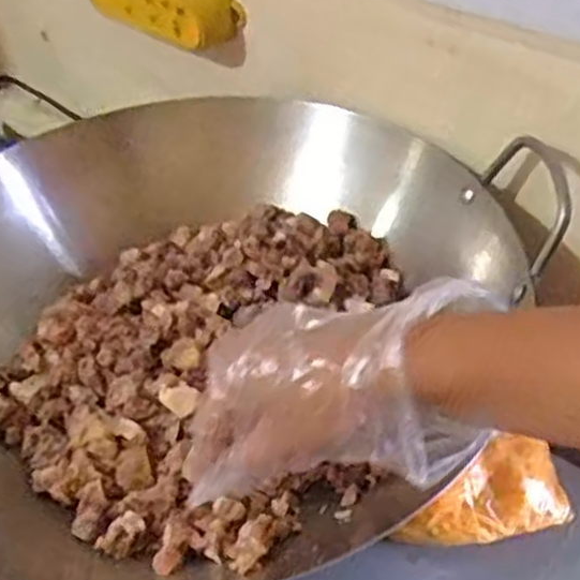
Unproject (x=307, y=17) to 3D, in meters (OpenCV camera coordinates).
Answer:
(0.014, -0.210, 0.673)

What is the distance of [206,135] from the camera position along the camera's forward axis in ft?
2.233

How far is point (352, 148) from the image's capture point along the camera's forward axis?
2.172ft

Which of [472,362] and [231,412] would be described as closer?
[472,362]

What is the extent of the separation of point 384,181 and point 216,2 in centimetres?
21.2

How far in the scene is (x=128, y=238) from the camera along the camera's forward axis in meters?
0.686

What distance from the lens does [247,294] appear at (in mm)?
598

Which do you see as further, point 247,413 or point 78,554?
point 78,554

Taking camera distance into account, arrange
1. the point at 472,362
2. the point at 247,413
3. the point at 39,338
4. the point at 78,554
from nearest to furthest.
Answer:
the point at 472,362 < the point at 247,413 < the point at 78,554 < the point at 39,338

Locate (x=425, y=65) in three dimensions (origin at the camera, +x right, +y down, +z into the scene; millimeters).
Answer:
(96, -159, 612)

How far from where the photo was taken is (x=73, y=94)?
3.322 feet

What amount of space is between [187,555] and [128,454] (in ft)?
0.292

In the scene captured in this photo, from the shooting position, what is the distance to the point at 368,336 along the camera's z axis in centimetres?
39.1

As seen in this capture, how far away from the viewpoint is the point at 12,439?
0.571m

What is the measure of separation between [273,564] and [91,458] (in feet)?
0.491

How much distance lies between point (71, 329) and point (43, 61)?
1.699 ft

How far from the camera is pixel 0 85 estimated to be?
42.45 inches

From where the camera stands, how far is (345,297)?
1.964 ft

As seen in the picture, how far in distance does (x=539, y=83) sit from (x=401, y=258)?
160 mm

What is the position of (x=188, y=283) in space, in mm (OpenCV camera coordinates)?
(-73, -4, 616)

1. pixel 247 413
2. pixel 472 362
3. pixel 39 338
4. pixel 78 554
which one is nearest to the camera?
pixel 472 362

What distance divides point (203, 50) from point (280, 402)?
0.427 meters

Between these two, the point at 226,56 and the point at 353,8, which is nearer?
the point at 353,8
